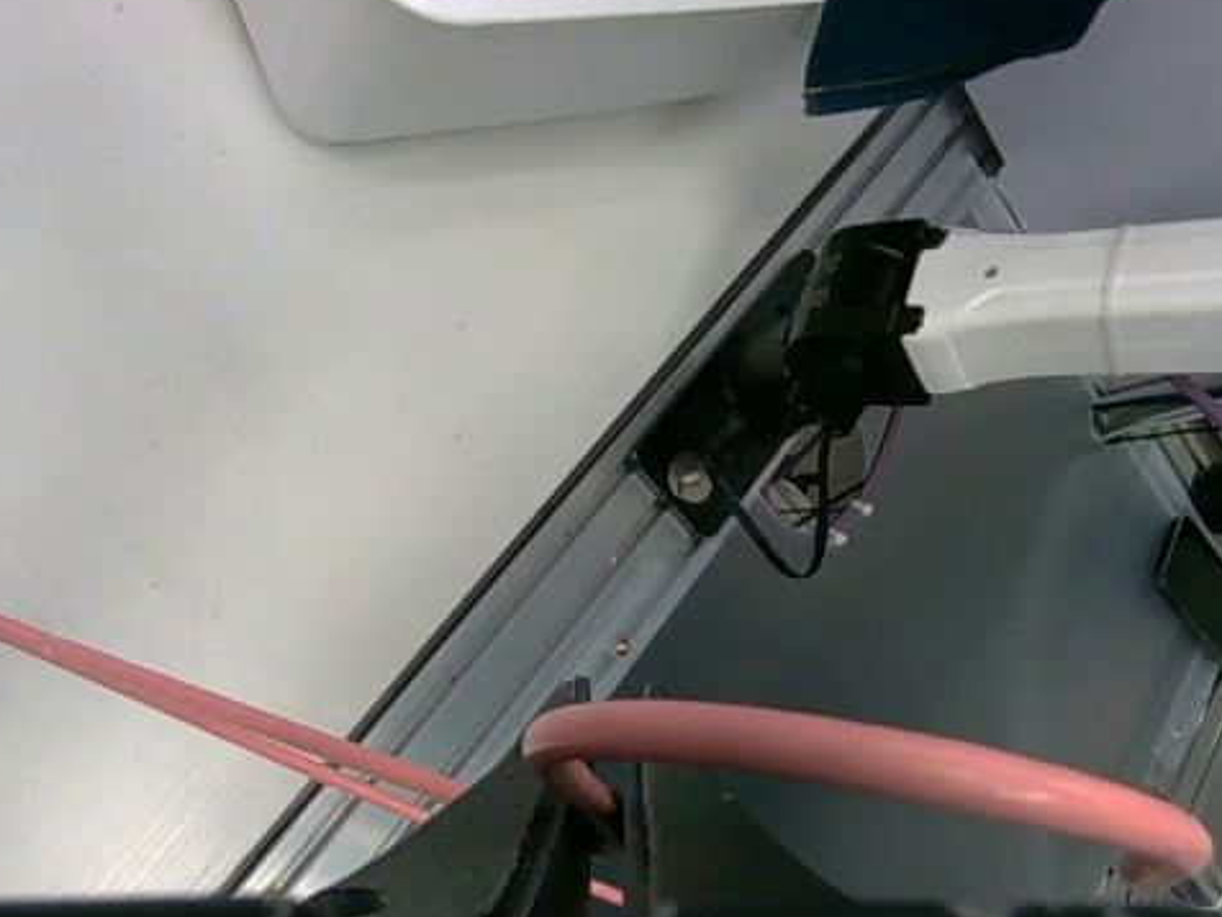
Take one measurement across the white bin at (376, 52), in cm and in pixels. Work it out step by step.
Actual size ≈ 25.7 cm
Edges: (258, 51), (784, 51)
Size in pixels = 784 − 258 = 526 px
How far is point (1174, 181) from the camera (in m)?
0.678
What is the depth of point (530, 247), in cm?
54.0
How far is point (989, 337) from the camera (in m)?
0.450
